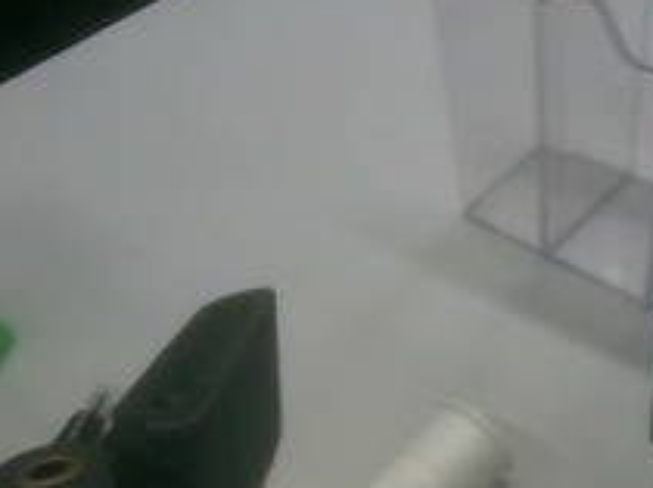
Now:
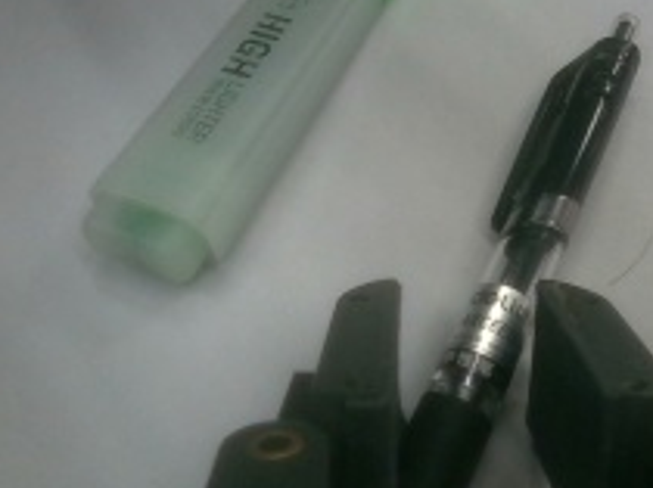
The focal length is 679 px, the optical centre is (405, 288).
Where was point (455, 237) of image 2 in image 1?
out of view
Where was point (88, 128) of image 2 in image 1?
out of view
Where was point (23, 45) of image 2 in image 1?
out of view
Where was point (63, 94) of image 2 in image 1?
out of view
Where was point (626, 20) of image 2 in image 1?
[115, 382]
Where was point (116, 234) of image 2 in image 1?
out of view
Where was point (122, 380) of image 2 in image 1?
out of view
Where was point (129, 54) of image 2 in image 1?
out of view
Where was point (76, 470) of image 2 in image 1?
out of view
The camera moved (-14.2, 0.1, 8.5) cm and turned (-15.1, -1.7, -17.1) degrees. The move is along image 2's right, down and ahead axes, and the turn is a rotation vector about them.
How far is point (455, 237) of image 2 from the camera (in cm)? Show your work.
Same point in image 1: out of view, so can't triangulate
Estimated depth ≈ 12.7 cm
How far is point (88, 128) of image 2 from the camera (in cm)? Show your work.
Same point in image 1: out of view, so can't triangulate
Estimated depth ≈ 13.9 cm
